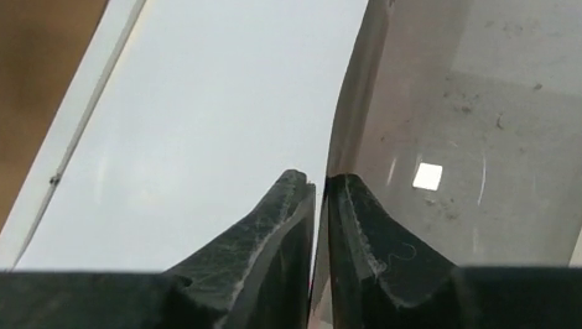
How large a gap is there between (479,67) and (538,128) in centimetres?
4.6

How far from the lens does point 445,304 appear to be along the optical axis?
3.7 centimetres

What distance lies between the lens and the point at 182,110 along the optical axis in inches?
13.33

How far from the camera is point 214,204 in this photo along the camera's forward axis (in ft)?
1.068

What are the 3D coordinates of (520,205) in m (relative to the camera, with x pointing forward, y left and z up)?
(0.281, -0.123, -0.022)

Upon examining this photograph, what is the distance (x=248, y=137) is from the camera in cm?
32.5

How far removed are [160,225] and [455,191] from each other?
174 millimetres

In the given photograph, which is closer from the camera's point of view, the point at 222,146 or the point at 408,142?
the point at 408,142

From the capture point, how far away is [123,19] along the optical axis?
35.7 cm

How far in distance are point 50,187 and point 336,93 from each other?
0.192m

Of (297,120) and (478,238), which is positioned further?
(297,120)

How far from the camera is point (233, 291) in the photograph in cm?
7.1

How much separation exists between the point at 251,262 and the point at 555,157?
0.245 metres

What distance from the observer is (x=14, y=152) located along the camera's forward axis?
0.365 m

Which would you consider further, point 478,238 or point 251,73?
point 251,73

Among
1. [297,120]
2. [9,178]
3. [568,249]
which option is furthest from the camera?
[9,178]

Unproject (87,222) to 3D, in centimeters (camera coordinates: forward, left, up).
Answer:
(34.4, 12.4, -3.5)

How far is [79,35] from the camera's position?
0.364 metres

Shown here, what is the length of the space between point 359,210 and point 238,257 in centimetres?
3.2

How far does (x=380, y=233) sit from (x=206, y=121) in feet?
0.815

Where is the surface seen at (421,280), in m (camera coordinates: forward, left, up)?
(0.076, -0.019, -0.016)

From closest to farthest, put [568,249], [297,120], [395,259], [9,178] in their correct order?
1. [395,259]
2. [568,249]
3. [297,120]
4. [9,178]

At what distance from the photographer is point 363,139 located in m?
0.307
